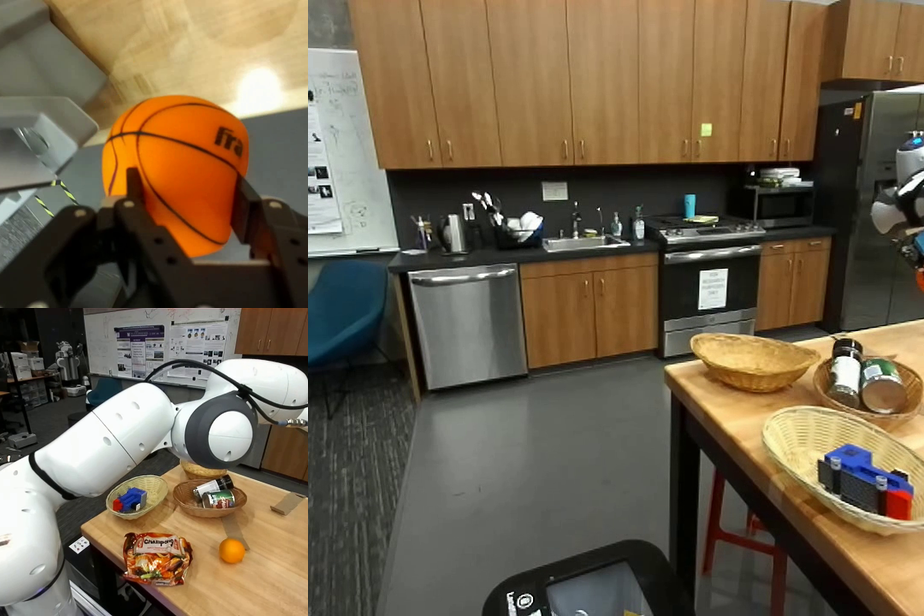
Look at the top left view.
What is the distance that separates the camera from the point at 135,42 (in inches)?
12.03

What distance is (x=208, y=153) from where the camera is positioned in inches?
6.12

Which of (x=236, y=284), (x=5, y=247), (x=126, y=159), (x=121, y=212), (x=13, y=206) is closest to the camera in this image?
(x=236, y=284)

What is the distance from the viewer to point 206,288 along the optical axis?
0.07m

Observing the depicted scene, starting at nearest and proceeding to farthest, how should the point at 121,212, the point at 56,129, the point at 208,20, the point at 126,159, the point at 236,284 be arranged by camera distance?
the point at 236,284
the point at 121,212
the point at 126,159
the point at 56,129
the point at 208,20

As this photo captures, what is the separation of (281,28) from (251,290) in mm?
224

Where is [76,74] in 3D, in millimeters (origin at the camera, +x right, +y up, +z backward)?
(-77, 79, -305)

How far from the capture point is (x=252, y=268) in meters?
0.10

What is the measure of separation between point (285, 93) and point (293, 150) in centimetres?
125.0

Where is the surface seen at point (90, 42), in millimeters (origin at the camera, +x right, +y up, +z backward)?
(-66, 117, -324)

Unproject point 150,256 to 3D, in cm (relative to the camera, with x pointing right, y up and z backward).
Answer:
(-0.1, -2.9, -8.7)

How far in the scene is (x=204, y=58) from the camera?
289 millimetres

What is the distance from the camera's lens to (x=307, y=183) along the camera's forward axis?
4.980ft

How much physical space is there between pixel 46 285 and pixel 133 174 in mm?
77

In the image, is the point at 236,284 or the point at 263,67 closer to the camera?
the point at 236,284

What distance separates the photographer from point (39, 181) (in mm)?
228

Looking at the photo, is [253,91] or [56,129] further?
[253,91]

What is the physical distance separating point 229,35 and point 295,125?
119.6 cm

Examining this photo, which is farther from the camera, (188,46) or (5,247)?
(5,247)

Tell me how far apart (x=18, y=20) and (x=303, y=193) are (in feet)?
5.13

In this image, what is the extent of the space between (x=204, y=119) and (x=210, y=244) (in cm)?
6.2

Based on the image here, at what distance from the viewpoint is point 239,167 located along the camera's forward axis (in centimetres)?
16.4

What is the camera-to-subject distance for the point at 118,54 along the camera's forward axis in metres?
0.32
